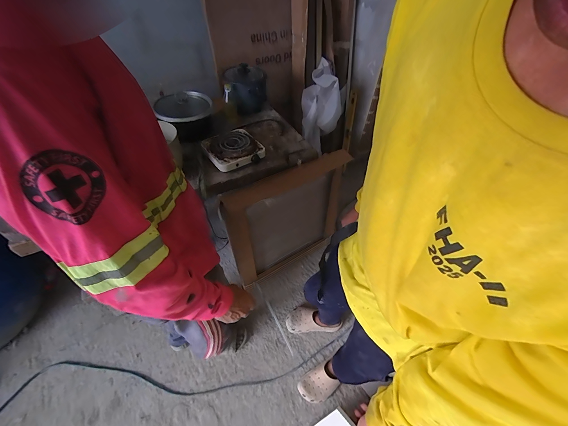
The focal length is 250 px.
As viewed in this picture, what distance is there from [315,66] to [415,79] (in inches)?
65.42

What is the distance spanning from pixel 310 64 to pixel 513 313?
5.801 ft

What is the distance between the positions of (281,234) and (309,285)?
46.2cm

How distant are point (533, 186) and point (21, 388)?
64.56 inches

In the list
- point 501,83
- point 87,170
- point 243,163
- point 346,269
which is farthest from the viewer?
point 243,163

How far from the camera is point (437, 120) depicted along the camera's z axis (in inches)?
8.15

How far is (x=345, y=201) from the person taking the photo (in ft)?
6.01

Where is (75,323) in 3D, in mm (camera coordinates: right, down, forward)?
(-973, 515, 1188)

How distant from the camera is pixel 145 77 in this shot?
1.23 metres

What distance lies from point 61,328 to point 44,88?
140.3cm

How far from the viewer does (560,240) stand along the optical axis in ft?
0.49

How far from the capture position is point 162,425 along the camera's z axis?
3.203ft

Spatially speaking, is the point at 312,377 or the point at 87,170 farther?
the point at 312,377

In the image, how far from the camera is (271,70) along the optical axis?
5.247 ft

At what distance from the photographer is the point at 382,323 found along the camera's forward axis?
477mm

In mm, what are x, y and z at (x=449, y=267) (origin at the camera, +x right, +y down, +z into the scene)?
(145, 48, 224)

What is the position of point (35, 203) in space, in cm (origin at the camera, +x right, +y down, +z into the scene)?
(-23.5, -0.9, 24.1)

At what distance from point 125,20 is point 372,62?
1.43m

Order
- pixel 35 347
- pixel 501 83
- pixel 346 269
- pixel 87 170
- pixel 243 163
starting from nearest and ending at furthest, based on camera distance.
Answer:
pixel 501 83 < pixel 87 170 < pixel 346 269 < pixel 243 163 < pixel 35 347

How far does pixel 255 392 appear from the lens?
3.440 feet

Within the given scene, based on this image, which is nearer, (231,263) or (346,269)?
(346,269)

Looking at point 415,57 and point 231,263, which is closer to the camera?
point 415,57

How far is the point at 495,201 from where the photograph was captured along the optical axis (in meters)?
0.17
